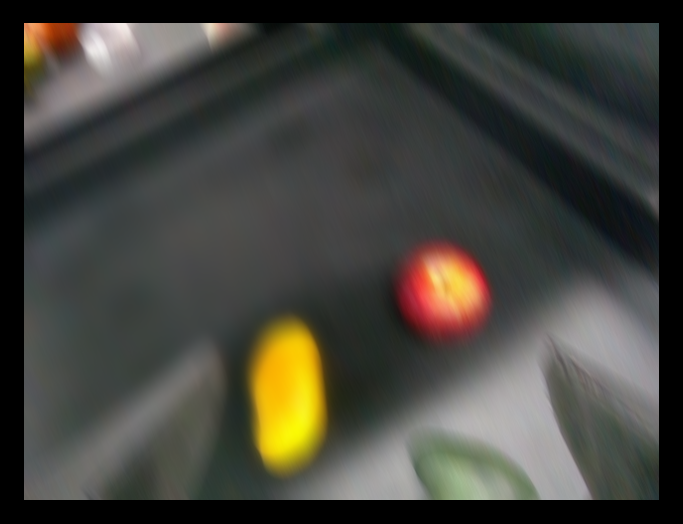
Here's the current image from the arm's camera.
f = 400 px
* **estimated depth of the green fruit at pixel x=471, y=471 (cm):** 28
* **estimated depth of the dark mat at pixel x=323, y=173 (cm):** 50
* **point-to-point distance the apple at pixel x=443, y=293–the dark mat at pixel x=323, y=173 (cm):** 25
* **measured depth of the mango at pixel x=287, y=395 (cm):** 33
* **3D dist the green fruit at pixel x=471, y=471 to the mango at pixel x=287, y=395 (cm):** 15
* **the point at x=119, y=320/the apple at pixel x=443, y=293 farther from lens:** point at x=119, y=320
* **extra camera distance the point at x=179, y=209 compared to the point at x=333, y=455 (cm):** 18
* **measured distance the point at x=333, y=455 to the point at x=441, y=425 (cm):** 10
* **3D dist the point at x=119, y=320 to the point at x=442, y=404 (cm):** 37
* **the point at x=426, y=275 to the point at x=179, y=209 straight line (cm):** 35
